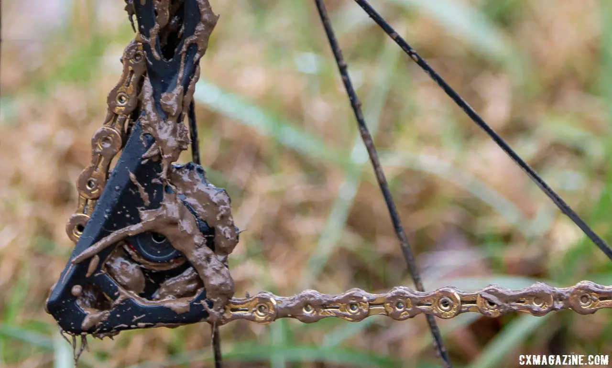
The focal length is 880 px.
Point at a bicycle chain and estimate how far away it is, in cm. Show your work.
Position in the image: (108, 138)
Opposite edges: (73, 241), (141, 43)
Size in pixels = √((141 − 73)² + (241 − 43)²) = 209 px
Actual size ≈ 5.6 cm
Depth = focal length × actual size / size in pixels = 880 × 5.6 / 209 = 23.6 cm
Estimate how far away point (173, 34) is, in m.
0.234
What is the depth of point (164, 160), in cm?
23.1
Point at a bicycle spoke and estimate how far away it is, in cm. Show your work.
Position in the image: (198, 162)
Opposite edges: (191, 101), (218, 367)
Size in pixels = √((218 − 191)² + (367 − 101)²) = 267 px
Actual size ≈ 8.1 cm
Depth = focal length × actual size / size in pixels = 880 × 8.1 / 267 = 26.7 cm
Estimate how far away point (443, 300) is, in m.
0.235
